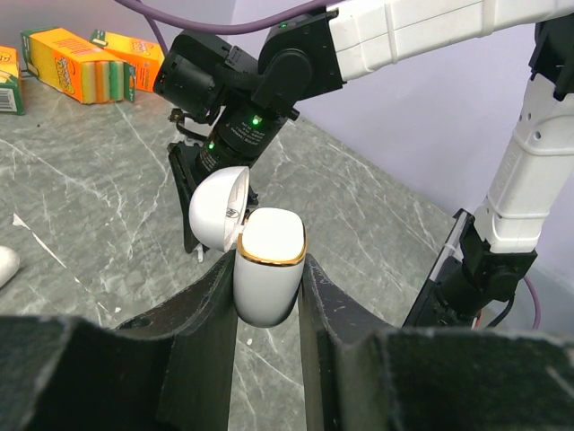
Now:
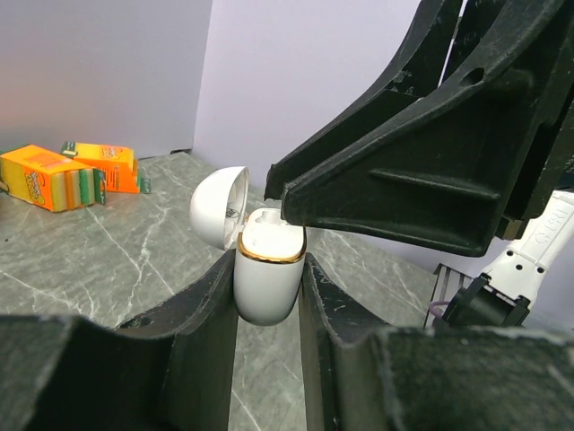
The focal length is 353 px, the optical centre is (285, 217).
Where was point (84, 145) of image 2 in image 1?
[114, 36]
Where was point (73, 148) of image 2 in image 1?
[103, 37]
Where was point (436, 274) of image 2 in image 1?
[455, 218]
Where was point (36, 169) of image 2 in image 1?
[66, 55]
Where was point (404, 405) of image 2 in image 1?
on the gripper
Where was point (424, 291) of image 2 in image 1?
[440, 232]
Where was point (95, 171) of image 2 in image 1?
[125, 65]
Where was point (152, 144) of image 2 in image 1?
hidden
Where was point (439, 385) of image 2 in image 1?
on the gripper
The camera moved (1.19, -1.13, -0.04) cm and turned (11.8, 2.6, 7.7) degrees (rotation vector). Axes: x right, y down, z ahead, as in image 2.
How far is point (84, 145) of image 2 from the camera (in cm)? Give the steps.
In image 1: (114, 36)
Lens distortion: small
Corrected for the turn = (114, 36) rotated by (-11.8, -2.6, -7.7) degrees = (90, 140)
Disparity in x = 90 − 84 = 6 px, too small to triangulate
Estimated depth ≈ 68.3 cm
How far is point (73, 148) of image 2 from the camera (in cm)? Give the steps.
In image 1: (103, 37)
Lens distortion: small
Corrected for the turn = (103, 37) rotated by (-11.8, -2.6, -7.7) degrees = (79, 143)
Disparity in x = 79 − 73 = 6 px, too small to triangulate
Estimated depth ≈ 66.2 cm
